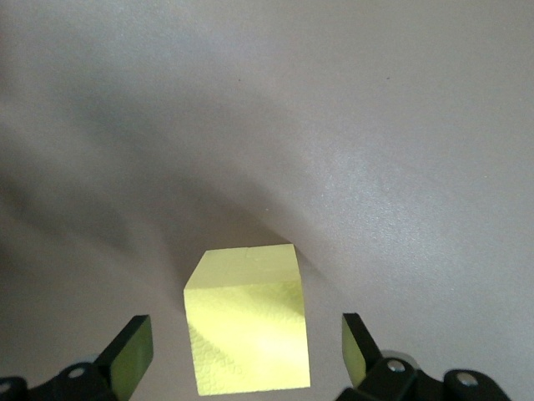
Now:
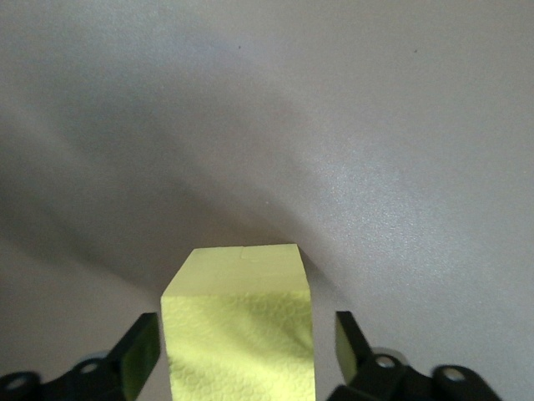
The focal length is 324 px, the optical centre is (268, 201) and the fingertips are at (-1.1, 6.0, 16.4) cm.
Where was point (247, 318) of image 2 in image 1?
[252, 305]
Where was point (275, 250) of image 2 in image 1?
[275, 249]
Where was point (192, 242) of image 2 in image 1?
[200, 239]
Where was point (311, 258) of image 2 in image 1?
[306, 255]
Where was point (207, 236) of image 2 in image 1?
[214, 235]
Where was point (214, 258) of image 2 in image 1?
[223, 258]
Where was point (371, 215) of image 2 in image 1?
[356, 218]
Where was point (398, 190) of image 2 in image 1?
[378, 195]
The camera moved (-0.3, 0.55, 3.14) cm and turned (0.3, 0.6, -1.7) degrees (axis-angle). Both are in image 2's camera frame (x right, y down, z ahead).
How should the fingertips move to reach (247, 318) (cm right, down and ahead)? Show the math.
In image 1: (252, 305)
Lens distortion: small
Without the rotation = (252, 305) rotated by (-0.3, -0.6, 1.7) degrees = (245, 306)
Shift in y = 306 - 318 = -12 px
Pixels from centre = 306 - 201 = 105 px
Depth = (focal length * move down - pixels from centre * move ahead) / shift = (324 * 0.55 - 105 * 3.14) / (-12) = (178.2 - 329.7) / (-12) = -151.5 / (-12) = 12.6 cm
Right of the camera = (x - centre x) * depth / focal length = (247 - 268) * 12.6 / 324 = -0.8 cm
Down from the camera = (y - centre y) * depth / focal length = (318 - 201) * 12.6 / 324 = 4.5 cm
From the fingertips = (right, down, depth) - fingertips = (-0.8, 4.5, 12.6) - (-1.1, 6.0, 16.4) = (0.3, -1.5, -3.8) cm
Between the fingers? maybe
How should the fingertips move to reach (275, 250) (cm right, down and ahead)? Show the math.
In image 1: (275, 249)
Lens distortion: small
Without the rotation = (275, 249) rotated by (-0.3, -0.6, 1.7) degrees = (270, 251)
Shift in x = 270 - 275 = -5 px, too small to triangulate
Depth by eye ~ 17.5 cm
Right of the camera = (x - centre x) * depth / focal length = (275 - 268) * 17.5 / 324 = 0.4 cm
Down from the camera = (y - centre y) * depth / focal length = (250 - 201) * 17.5 / 324 = 2.6 cm
From the fingertips = (right, down, depth) - fingertips = (0.4, 2.6, 17.5) - (-1.1, 6.0, 16.4) = (1.5, -3.4, 1.1) cm
Between the fingers? no
